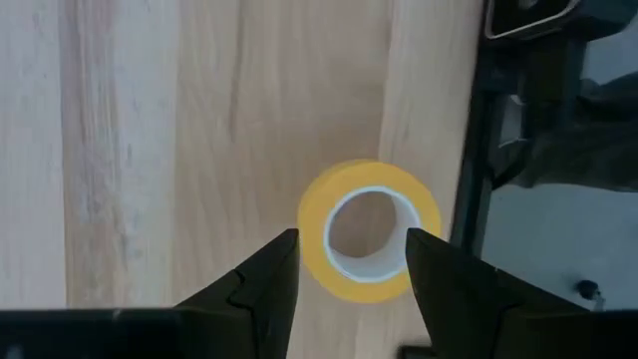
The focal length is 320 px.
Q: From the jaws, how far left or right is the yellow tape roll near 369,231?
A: right 1.4 cm
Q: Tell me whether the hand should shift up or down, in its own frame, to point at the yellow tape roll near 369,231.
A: down
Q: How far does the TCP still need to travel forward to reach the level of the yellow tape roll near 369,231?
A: 5.0 cm
